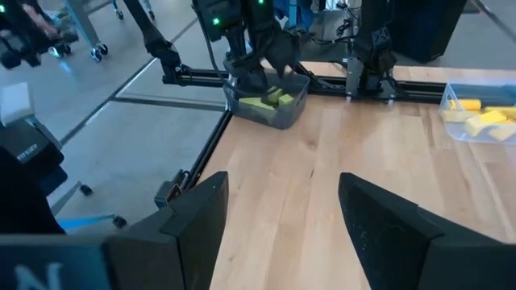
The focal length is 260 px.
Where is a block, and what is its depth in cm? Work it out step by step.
Location: (493, 117)
Edge pixels: (466, 130), (500, 112)
Apparent size = √((500 − 466)² + (130 − 112)²) = 38 px
Physical size ≈ 8.1 cm
Depth = focal length × physical size ÷ apparent size = 260 × 8.1 ÷ 38 = 55.4 cm
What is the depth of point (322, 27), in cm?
240.0
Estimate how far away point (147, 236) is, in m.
0.061
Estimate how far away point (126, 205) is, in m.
1.441
